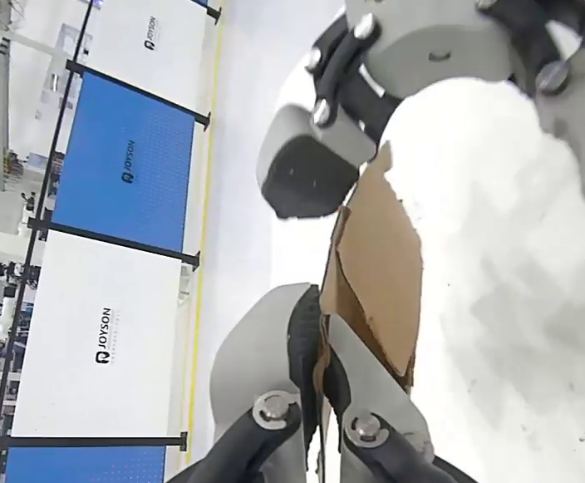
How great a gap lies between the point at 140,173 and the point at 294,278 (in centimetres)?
317.5

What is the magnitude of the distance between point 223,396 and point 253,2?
14.047 feet

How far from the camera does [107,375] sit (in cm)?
263.7

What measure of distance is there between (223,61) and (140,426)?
132.10 inches

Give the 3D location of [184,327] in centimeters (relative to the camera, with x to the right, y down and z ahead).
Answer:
(-85.0, 66.9, 309.6)

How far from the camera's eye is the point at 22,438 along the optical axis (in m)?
2.214

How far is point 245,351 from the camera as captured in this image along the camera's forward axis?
0.108 metres

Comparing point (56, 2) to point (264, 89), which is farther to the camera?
point (56, 2)

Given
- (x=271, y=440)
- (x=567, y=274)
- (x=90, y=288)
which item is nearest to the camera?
(x=271, y=440)

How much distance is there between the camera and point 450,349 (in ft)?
1.095

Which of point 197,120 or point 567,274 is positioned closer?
point 567,274

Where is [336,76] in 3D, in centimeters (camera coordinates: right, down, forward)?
(1.8, -6.3, 16.8)

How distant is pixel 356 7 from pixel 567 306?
237 mm

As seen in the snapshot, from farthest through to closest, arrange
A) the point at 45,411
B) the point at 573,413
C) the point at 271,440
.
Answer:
1. the point at 45,411
2. the point at 573,413
3. the point at 271,440

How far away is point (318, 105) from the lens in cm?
17.2

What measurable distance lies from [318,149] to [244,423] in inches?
4.87

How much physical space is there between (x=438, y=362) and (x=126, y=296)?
9.678ft

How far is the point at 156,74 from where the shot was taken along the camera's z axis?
4021 millimetres

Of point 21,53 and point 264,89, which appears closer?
point 264,89

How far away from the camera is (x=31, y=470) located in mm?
2164

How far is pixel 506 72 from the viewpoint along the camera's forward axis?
153 mm

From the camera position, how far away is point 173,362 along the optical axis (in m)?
2.926

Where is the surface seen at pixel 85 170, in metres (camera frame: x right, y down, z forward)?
(-1.563, -0.523, 3.221)
